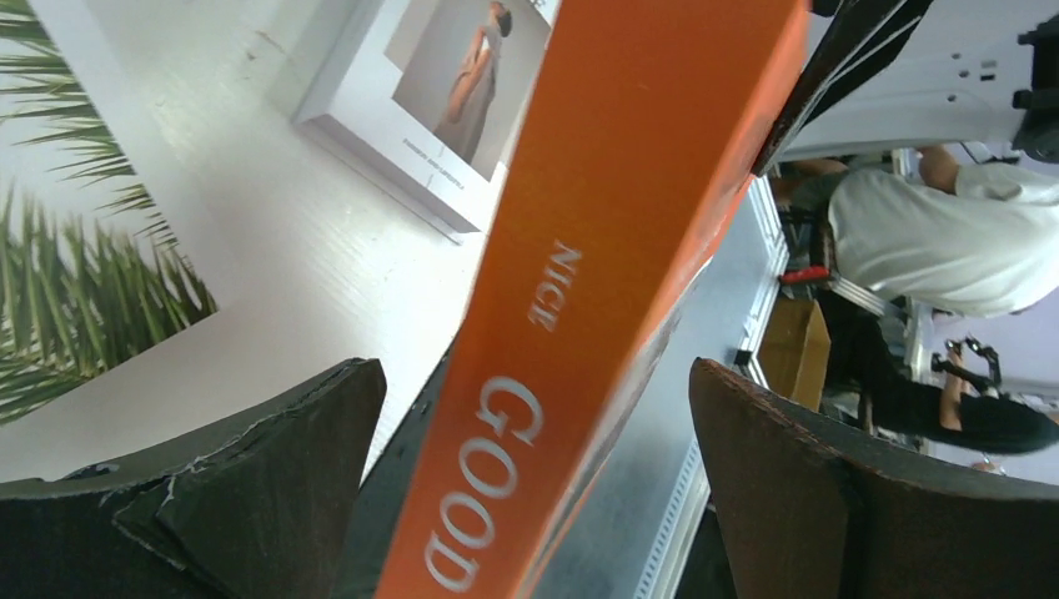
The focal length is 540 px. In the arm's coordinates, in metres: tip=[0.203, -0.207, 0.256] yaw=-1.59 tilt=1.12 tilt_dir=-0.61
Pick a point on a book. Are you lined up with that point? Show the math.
Book: pixel (652, 112)
Going straight down, the gripper lands at: (530, 373)
Error right in the picture ~ -0.015 m, ignoring height (the point only appears right of the landing spot because of the viewpoint)
Error up in the picture ~ 0.058 m
Picture right, in the arm's axes = (cos(yaw), sin(yaw)) = (cos(-1.59), sin(-1.59)) = (-0.019, -1.000)
Picture up, in the arm's axes = (-sin(yaw), cos(yaw)) = (1.000, -0.019)
Move = error right * picture right + error up * picture up = -0.015 * (-0.019, -1.000) + 0.058 * (1.000, -0.019) = (0.058, 0.014) m
New position = tip + move = (0.203, -0.207) + (0.058, 0.014) = (0.261, -0.193) m
Distance to move = sqrt(0.058**2 + 0.014**2) = 0.060 m
Lined up (within 0.02 m)? 0.060 >= 0.02, so no
